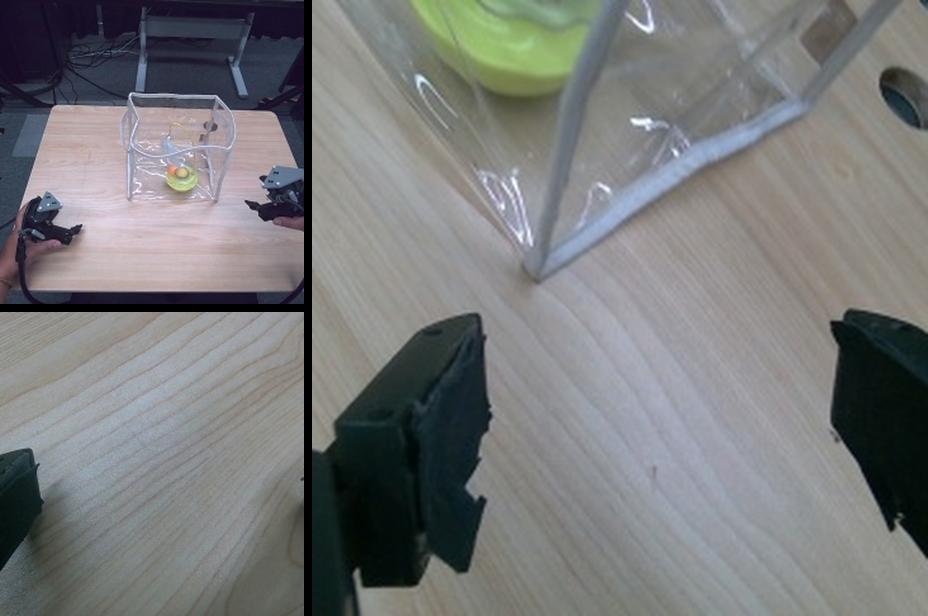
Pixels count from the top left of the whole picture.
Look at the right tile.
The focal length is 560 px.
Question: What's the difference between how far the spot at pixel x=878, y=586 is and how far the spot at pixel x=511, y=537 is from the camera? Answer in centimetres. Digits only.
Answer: 4.0

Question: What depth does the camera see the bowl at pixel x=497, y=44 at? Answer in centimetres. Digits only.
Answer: 21.8

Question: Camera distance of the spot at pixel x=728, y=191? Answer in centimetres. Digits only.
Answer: 28.3

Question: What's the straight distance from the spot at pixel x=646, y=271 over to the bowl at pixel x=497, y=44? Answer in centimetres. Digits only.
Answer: 11.1

